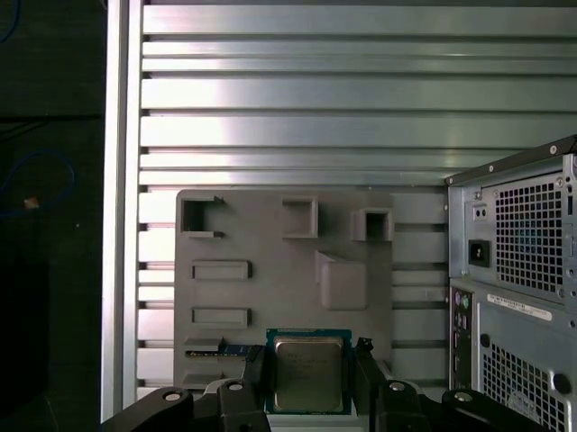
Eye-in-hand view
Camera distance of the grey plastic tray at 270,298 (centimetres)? Its depth is about 35.8 centimetres.
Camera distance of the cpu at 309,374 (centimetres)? Its depth is about 15.2 centimetres.
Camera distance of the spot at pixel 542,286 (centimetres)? Its depth is about 24.9 centimetres.
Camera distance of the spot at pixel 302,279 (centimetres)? Its depth is about 35.9 centimetres.
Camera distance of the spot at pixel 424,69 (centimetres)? Its depth is about 37.2 centimetres.
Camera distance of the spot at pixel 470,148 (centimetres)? Its depth is about 36.9 centimetres.
